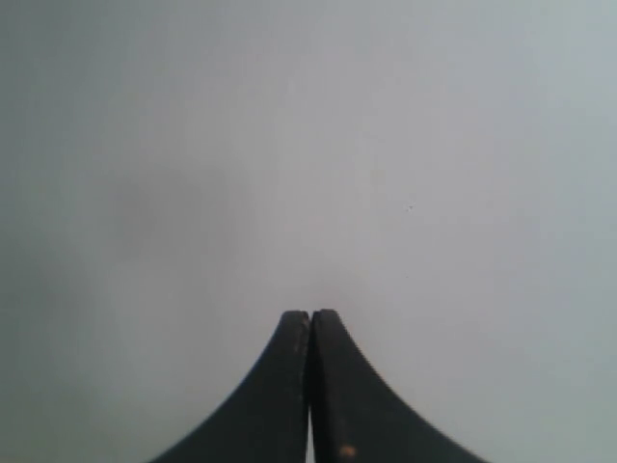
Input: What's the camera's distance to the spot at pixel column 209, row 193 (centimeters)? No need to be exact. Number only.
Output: 42
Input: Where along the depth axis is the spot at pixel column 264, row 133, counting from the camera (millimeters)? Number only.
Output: 418
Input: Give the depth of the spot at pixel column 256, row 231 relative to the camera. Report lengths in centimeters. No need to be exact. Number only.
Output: 42
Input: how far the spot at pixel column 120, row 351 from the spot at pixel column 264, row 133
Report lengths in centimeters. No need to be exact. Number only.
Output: 23
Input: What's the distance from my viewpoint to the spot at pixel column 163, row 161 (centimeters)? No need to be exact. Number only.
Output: 42
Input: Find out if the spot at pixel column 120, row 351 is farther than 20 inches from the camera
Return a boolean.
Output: False
